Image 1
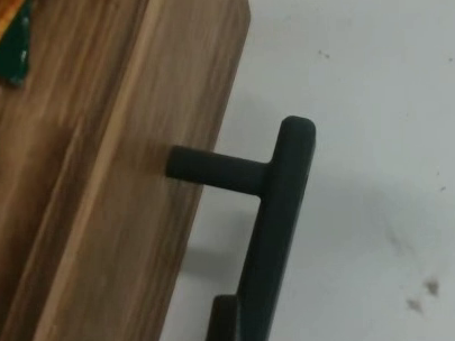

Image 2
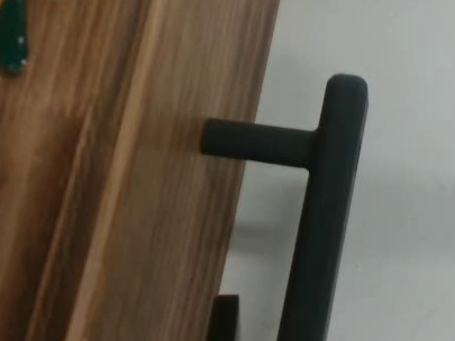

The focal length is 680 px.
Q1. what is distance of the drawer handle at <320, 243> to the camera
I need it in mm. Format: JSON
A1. {"value_mm": 222}

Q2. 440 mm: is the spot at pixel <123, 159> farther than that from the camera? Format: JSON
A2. {"value": false}

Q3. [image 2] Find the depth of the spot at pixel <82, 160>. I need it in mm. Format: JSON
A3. {"value_mm": 181}

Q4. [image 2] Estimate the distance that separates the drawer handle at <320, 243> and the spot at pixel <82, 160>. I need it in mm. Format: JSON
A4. {"value_mm": 84}

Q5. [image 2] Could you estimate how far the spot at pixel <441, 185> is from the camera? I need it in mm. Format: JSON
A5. {"value_mm": 287}

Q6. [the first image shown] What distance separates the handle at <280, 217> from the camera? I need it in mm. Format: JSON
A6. {"value_mm": 260}

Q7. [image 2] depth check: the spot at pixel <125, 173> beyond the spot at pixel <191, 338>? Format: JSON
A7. {"value": false}

